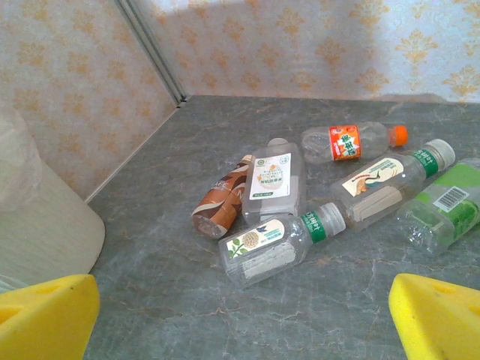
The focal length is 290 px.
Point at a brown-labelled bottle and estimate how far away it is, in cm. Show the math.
Pixel: (223, 203)
Edges: (201, 233), (247, 171)
Span in pixels = sqrt((247 - 201)^2 + (233 - 171)^2) = 77 px
Actual span: about 12.7 cm
Distance = focal length * actual span / span in pixels = 290 * 12.7 / 77 = 47.8 cm
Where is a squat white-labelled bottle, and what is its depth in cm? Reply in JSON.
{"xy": [271, 181], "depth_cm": 43.8}
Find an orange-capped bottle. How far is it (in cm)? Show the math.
Pixel: (352, 142)
Edges: (301, 146), (407, 136)
Span in pixels = sqrt((407 - 301)^2 + (146 - 136)^2) = 106 px
Actual span: about 15.7 cm
Distance = focal length * actual span / span in pixels = 290 * 15.7 / 106 = 43.0 cm
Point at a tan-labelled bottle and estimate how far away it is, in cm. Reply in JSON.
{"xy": [390, 181], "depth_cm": 35.8}
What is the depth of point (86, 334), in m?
0.09
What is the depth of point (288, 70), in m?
0.63
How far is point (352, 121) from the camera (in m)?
0.54
